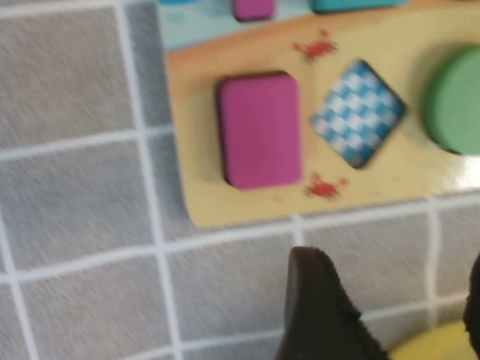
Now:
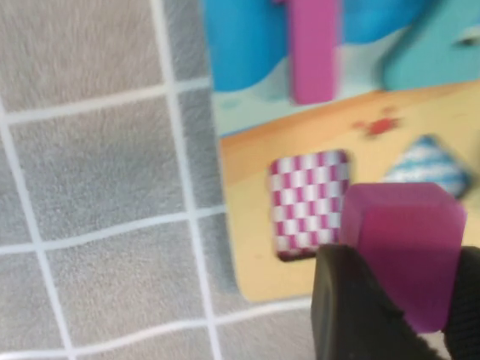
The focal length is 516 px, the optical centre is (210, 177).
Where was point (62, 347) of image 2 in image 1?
[3, 271]
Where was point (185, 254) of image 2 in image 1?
[133, 176]
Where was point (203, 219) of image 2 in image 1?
[152, 138]
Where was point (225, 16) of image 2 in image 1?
out of view
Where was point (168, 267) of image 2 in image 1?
[115, 189]
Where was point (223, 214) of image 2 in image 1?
[172, 135]
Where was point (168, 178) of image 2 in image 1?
[118, 95]
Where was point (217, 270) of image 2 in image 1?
[164, 193]
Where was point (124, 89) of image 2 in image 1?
out of view
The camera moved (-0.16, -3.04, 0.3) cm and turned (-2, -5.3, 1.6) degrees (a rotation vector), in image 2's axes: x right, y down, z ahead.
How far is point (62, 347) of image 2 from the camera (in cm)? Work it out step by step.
Match in image 1: (3, 271)
Lens distortion: small
Without the rotation = (3, 271) rotated by (2, 5.3, -1.6) degrees = (60, 255)
Parallax in y = 255 - 347 = -92 px
Pixels from centre = 255 - 177 = 78 px
Depth = (focal length · move down - pixels from centre · move ahead) / parallax = (516 · (-3.04) - 78 · 0.3) / (-92) = (-1568.64 - 23.4) / (-92) = -1592.04 / (-92) = 17.3 cm
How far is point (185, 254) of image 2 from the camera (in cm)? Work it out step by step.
Match in image 1: (133, 176)
Lens distortion: small
Without the rotation = (133, 176) rotated by (2, 5.3, -1.6) degrees = (181, 160)
Parallax in y = 160 - 254 = -94 px
Pixels from centre = 160 - 177 = -17 px
Depth = (focal length · move down - pixels from centre · move ahead) / parallax = (516 · (-3.04) - (-17) · 0.3) / (-94) = (-1568.64 - (-5.1)) / (-94) = -1563.54 / (-94) = 16.6 cm
